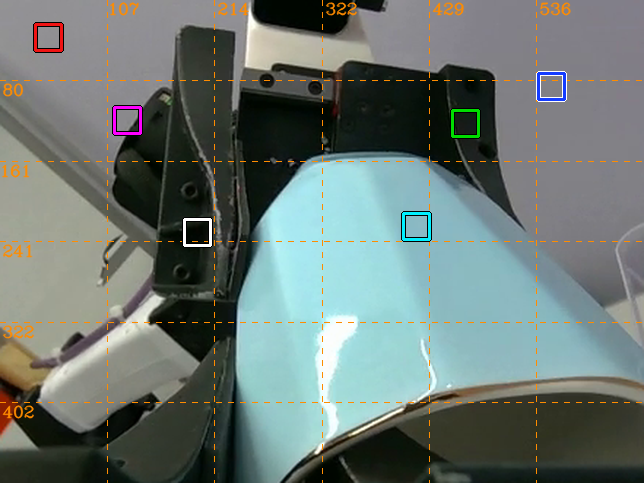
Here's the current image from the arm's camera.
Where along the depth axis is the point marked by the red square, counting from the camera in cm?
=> 62.1 centimetres.
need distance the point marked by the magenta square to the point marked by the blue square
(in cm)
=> 44.9 centimetres.
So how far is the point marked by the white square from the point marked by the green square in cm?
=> 11.2 centimetres.
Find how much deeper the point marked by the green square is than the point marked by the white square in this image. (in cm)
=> 4.9 centimetres.
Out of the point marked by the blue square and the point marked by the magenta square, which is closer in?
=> The point marked by the blue square.
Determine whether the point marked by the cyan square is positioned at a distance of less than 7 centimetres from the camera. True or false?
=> False.
